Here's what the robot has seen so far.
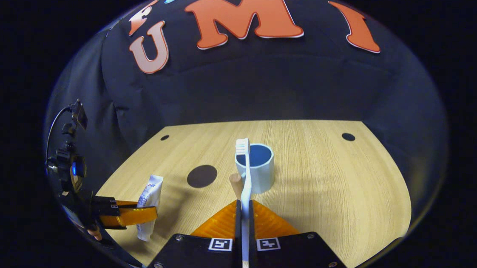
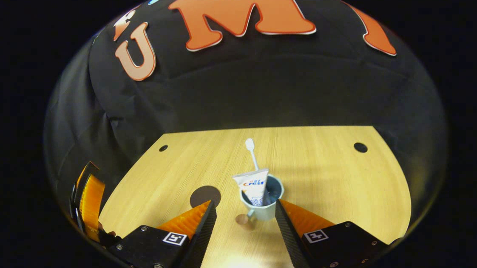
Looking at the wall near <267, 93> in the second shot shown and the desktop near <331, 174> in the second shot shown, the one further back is the wall.
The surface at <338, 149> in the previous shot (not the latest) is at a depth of 361 mm.
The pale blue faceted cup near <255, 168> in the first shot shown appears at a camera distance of 233 mm.
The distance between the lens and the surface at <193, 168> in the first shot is 412 mm.
